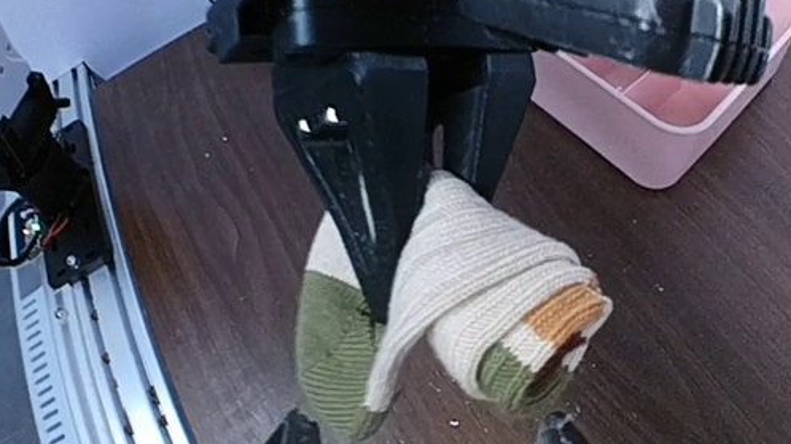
Input: Would shoving the pink divided tray @ (651,121) rightward bring it closer to the middle of the picture?
Output: no
Input: Would nudging the camera rightward bring the pink divided tray @ (651,121) closer to the middle of the view?
Output: yes
